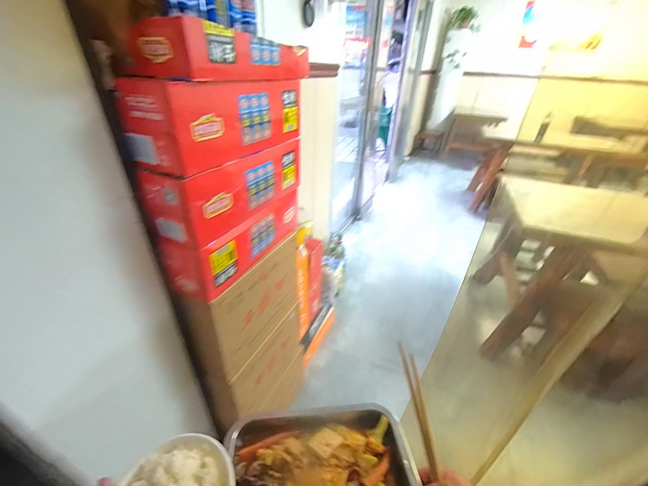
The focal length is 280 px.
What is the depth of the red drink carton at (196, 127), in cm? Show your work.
Opposite edges: (122, 127), (299, 129)
Real size ≈ 35.9 cm
Size in the image = sqrt((299 - 122)^2 + (129 - 127)^2) = 177 px
Distance = focal length * real size / size in the image = 280 * 35.9 / 177 = 56.8 cm
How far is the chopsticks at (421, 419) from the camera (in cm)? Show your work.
Opposite edges: (401, 342), (436, 480)
Real size ≈ 19.2 cm
Size in the image = sqrt((436 - 401)^2 + (480 - 342)^2) = 142 px
Distance = focal length * real size / size in the image = 280 * 19.2 / 142 = 37.9 cm
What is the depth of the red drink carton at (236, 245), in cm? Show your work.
Opposite edges: (166, 271), (298, 223)
Real size ≈ 35.0 cm
Size in the image = sqrt((298 - 166)^2 + (271 - 223)^2) = 140 px
Distance = focal length * real size / size in the image = 280 * 35.0 / 140 = 70.0 cm
